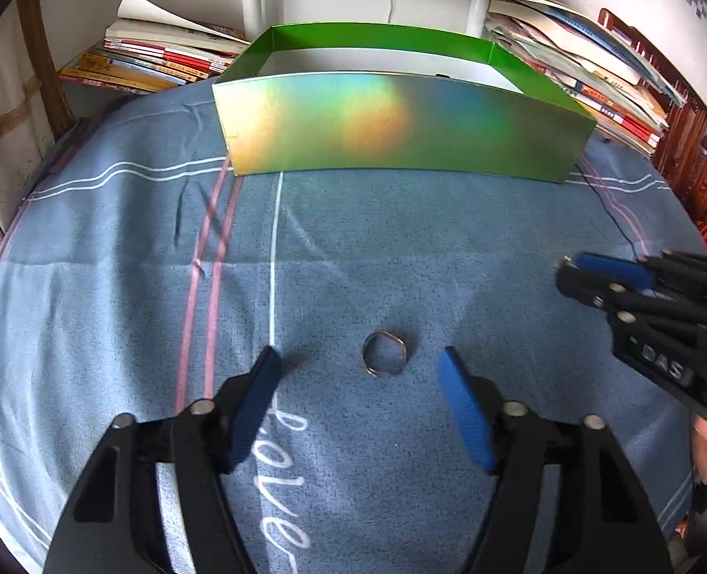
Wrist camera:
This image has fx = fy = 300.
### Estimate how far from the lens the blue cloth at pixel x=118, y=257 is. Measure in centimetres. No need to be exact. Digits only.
14

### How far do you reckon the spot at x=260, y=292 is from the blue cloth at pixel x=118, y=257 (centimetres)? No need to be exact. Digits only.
11

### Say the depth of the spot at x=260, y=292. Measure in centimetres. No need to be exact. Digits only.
14

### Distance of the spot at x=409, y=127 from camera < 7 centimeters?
no

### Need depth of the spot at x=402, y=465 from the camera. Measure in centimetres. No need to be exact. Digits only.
10

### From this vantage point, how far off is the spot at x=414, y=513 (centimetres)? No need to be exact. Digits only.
9

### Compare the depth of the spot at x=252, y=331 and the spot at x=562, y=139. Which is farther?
spot at x=562, y=139

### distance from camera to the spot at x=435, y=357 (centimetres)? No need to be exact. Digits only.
13

